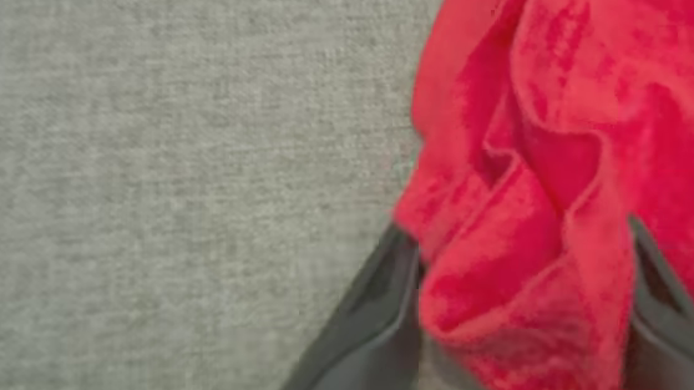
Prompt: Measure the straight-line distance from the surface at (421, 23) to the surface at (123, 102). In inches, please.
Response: approx. 2.2 in

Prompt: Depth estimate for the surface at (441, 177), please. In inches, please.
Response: approx. 4.0 in

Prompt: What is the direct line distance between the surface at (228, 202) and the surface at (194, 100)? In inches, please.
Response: approx. 0.9 in

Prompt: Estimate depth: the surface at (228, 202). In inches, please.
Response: approx. 4.2 in

